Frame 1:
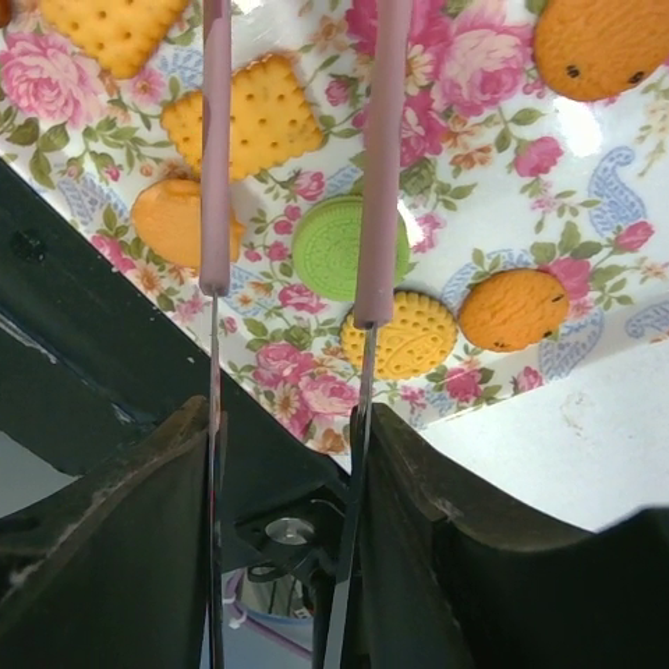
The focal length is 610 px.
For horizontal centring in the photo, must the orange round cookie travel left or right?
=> left
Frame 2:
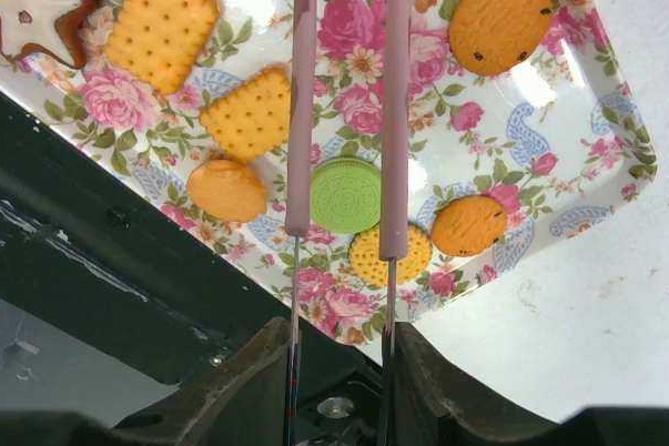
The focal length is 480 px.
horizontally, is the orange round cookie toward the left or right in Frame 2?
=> right
